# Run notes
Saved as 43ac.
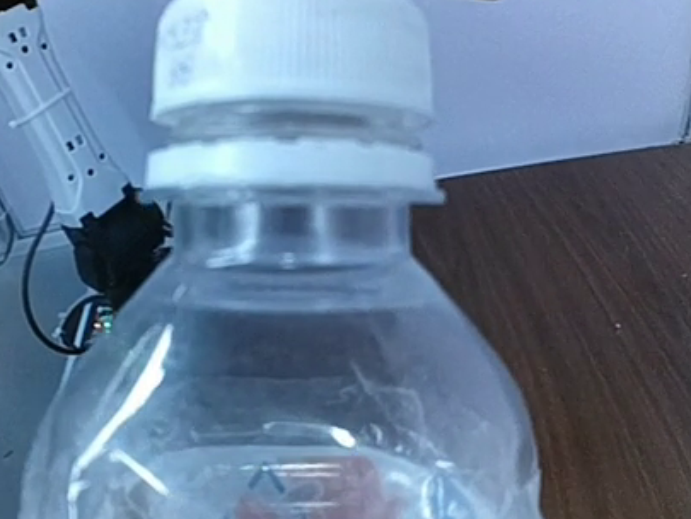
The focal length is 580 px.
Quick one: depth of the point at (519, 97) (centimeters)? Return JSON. {"answer_cm": 69.6}
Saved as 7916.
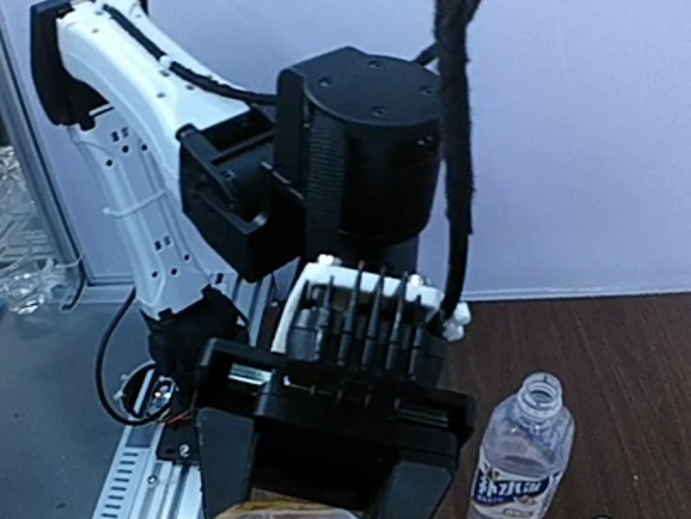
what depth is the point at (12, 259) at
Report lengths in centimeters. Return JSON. {"answer_cm": 85.1}
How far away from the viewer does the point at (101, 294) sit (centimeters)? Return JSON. {"answer_cm": 78.0}
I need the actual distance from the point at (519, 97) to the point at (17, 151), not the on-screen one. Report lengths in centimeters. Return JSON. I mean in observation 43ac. {"answer_cm": 64.6}
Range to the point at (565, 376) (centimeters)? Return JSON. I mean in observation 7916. {"answer_cm": 61.4}
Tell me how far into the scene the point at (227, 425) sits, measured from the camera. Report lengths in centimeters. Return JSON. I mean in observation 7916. {"answer_cm": 17.7}
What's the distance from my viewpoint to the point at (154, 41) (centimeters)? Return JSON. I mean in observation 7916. {"answer_cm": 34.1}
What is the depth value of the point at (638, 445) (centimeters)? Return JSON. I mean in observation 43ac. {"answer_cm": 40.2}
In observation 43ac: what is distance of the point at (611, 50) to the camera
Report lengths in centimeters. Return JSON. {"answer_cm": 66.7}
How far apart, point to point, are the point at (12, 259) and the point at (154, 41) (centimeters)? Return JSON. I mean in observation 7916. {"answer_cm": 68.0}
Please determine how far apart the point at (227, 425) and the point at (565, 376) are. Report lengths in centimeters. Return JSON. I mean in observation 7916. {"answer_cm": 52.8}
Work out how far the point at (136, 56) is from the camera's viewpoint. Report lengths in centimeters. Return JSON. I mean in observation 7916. {"answer_cm": 32.7}
